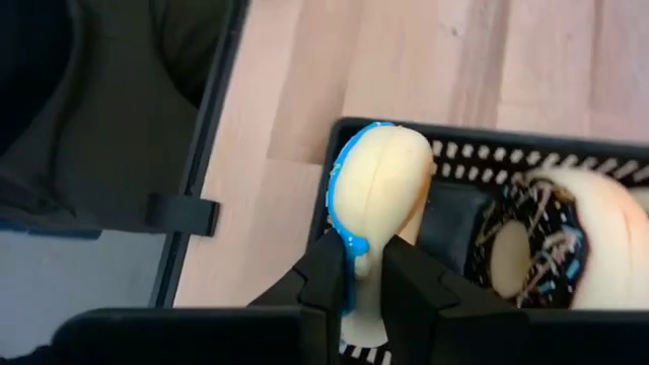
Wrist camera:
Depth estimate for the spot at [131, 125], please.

48.5 cm.

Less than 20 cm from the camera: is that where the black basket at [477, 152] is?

Yes.

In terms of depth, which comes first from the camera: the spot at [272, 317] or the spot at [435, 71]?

The spot at [272, 317].

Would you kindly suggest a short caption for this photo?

Gripper holding a cream-and-blue item

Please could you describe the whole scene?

A black gripper holds a smooth, cream-coloured item with a bright blue edge over a black basket with slotted sides. Inside the basket is a rounded object with a dark, sprinkle-covered face and a pale side. The basket rests on a light wooden surface, and dark fabric and a grey area are visible on the left.

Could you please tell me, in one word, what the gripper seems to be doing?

Grasping

